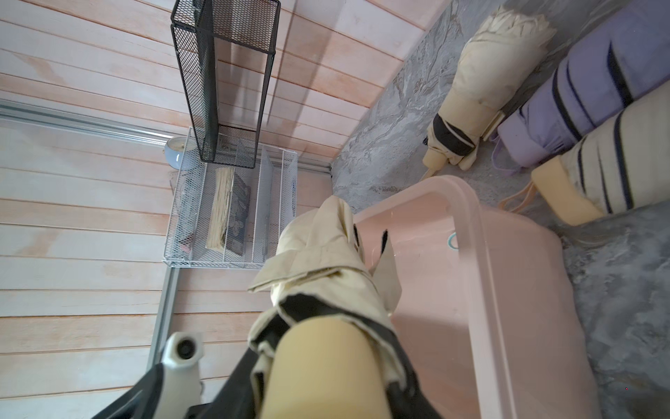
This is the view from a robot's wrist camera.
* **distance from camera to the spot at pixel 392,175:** 47.1 cm.
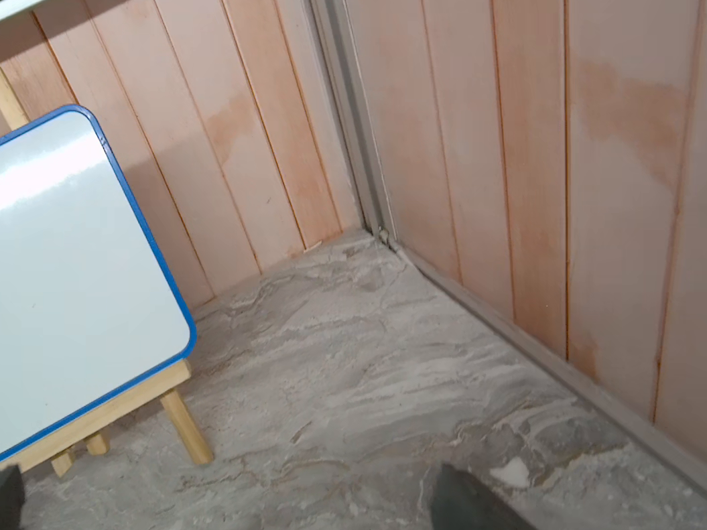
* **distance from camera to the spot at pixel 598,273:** 35.0 cm.
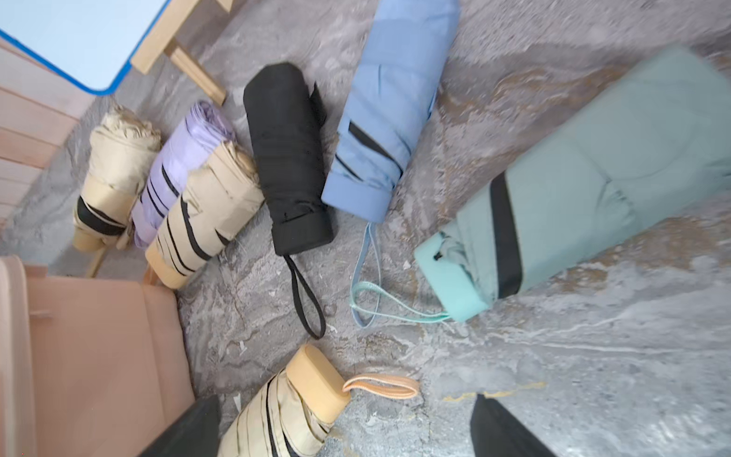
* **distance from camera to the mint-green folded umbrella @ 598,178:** 16.7 cm.
